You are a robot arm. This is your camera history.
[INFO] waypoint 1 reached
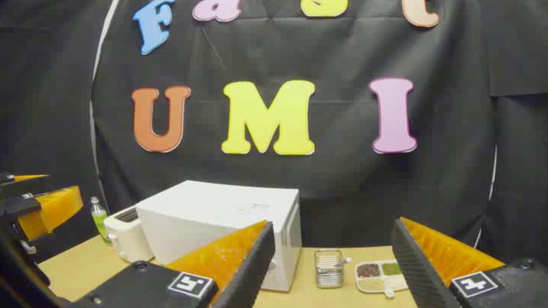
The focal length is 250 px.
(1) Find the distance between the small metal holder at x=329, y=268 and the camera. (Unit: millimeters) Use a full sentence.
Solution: The small metal holder at x=329, y=268 is at a depth of 593 millimetres.
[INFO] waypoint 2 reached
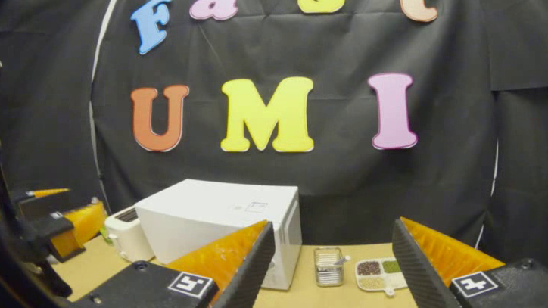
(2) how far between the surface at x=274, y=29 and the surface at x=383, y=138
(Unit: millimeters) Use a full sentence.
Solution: The Euclidean distance from the surface at x=274, y=29 to the surface at x=383, y=138 measures 607 millimetres.
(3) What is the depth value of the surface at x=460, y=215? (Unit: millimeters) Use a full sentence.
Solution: Along the camera's viewing axis, the surface at x=460, y=215 is 735 millimetres out.
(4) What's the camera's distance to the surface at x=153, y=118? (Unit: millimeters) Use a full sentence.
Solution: In camera coordinates, the surface at x=153, y=118 has a depth of 862 millimetres.
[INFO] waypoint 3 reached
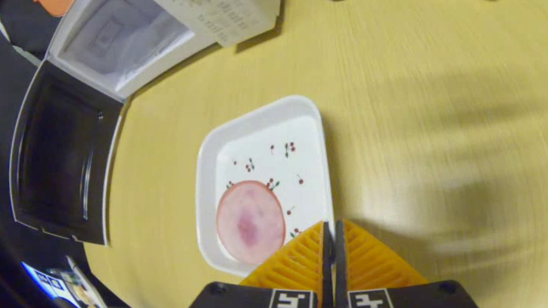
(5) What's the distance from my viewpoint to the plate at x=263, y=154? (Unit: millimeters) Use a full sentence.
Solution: In this image, the depth of the plate at x=263, y=154 is roughly 211 millimetres.
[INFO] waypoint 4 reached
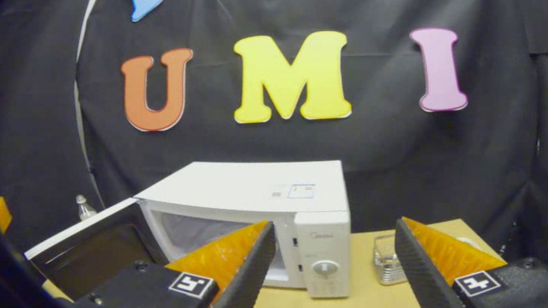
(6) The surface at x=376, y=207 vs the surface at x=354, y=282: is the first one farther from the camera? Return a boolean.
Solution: True
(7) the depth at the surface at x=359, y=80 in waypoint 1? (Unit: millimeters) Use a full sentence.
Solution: The camera sees the surface at x=359, y=80 in waypoint 1 at a depth of 765 millimetres.
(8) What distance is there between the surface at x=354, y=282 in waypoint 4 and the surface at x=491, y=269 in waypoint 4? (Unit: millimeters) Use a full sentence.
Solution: Taking depth into account, the surface at x=354, y=282 in waypoint 4 and the surface at x=491, y=269 in waypoint 4 are 474 millimetres apart.
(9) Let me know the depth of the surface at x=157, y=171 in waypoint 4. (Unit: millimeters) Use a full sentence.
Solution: Measured from the camera, the surface at x=157, y=171 in waypoint 4 is 724 millimetres away.
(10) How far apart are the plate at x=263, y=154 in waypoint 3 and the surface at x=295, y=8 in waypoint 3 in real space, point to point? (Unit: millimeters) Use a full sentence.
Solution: A straight line from the plate at x=263, y=154 in waypoint 3 to the surface at x=295, y=8 in waypoint 3 would be 235 millimetres long.
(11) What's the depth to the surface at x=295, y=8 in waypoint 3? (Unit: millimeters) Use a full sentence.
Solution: The depth of the surface at x=295, y=8 in waypoint 3 is 274 millimetres.
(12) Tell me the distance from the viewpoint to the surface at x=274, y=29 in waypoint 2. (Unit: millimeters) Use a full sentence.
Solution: Looking through the camera, the surface at x=274, y=29 in waypoint 2 is about 782 millimetres away.
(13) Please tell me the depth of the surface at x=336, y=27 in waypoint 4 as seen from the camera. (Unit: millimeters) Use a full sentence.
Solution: Relative to the camera, the surface at x=336, y=27 in waypoint 4 sits at a depth of 606 millimetres.
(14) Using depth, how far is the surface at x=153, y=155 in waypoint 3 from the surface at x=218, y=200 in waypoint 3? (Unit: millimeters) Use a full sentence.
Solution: The straight-line distance between the surface at x=153, y=155 in waypoint 3 and the surface at x=218, y=200 in waypoint 3 is 164 millimetres.
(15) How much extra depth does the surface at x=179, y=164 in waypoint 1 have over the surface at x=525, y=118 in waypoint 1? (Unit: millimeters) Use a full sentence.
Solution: Compared with the surface at x=525, y=118 in waypoint 1, the surface at x=179, y=164 in waypoint 1 is farther from the lens by 446 millimetres.
